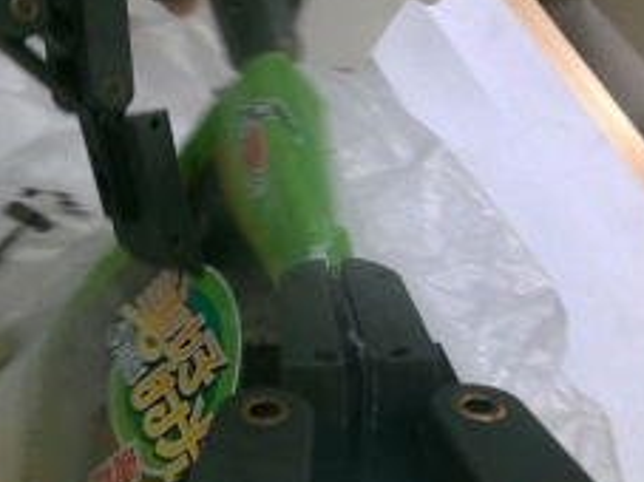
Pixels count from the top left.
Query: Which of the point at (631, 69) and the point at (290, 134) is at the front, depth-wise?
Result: the point at (290, 134)
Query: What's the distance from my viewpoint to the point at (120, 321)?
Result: roughly 14.0 centimetres
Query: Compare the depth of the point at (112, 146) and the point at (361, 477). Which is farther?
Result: the point at (112, 146)
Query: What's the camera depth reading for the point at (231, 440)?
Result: roughly 6.4 centimetres
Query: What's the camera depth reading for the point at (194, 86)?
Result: roughly 30.9 centimetres
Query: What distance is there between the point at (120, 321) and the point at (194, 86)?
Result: roughly 19.5 centimetres
